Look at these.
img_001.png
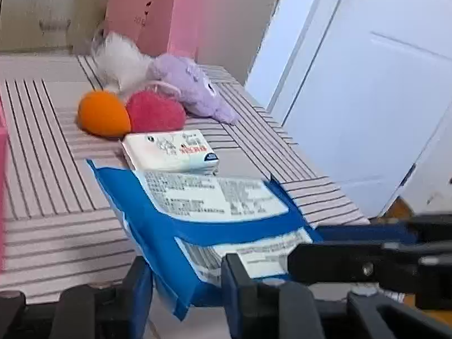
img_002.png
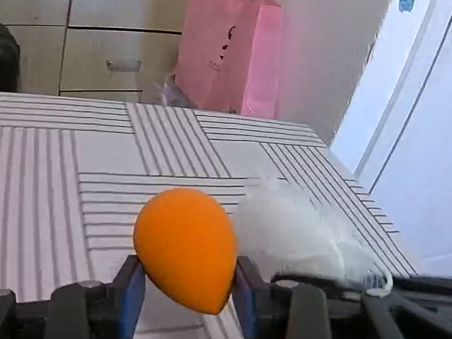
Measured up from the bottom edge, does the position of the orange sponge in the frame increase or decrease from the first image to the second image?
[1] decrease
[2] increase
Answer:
1
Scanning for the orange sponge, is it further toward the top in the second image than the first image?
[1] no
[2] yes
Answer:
1
